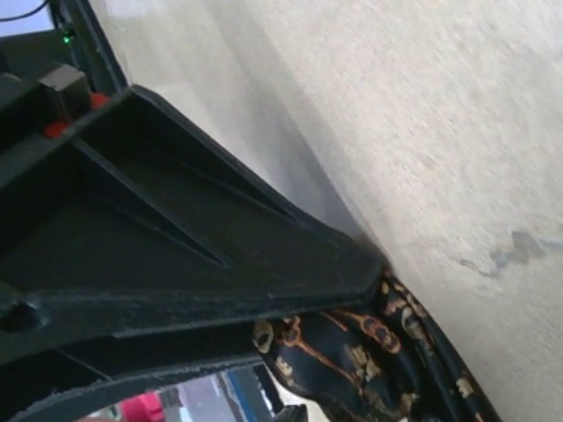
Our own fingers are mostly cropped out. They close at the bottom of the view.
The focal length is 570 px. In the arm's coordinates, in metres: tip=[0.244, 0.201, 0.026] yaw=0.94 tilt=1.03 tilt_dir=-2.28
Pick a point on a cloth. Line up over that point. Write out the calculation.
Cloth: at (366, 359)
Where the gripper would land: (353, 409)
Offset right in the picture: about 0.001 m
Offset up in the picture: about 0.018 m
Picture right, in the arm's axes = (cos(yaw), sin(yaw)) = (cos(0.94), sin(0.94)) = (0.590, 0.808)
Picture up, in the arm's axes = (-sin(yaw), cos(yaw)) = (-0.808, 0.590)
Move = offset right * picture right + offset up * picture up = 0.001 * (0.590, 0.808) + 0.018 * (-0.808, 0.590) = (-0.014, 0.011) m
New position = tip + move = (0.244, 0.201) + (-0.014, 0.011) = (0.230, 0.212) m
Distance to move = sqrt((-0.014)^2 + 0.011^2) = 0.018 m
Lined up before the move (within 0.02 m)? 0.018 < 0.02, so yes
